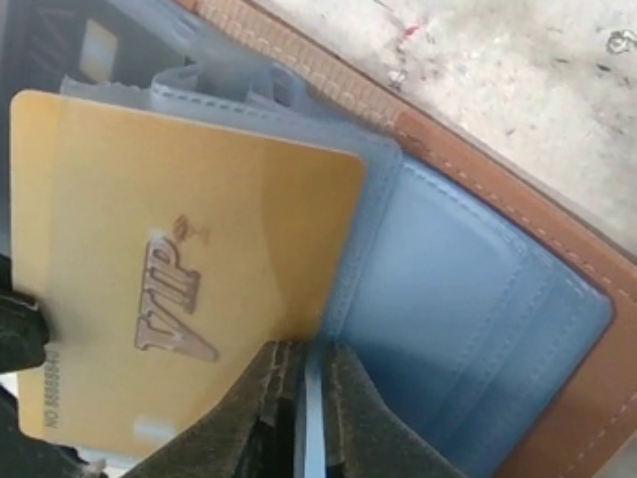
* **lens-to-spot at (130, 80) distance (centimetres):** 15.4
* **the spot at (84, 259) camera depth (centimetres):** 14.0
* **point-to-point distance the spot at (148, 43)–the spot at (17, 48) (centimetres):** 3.8
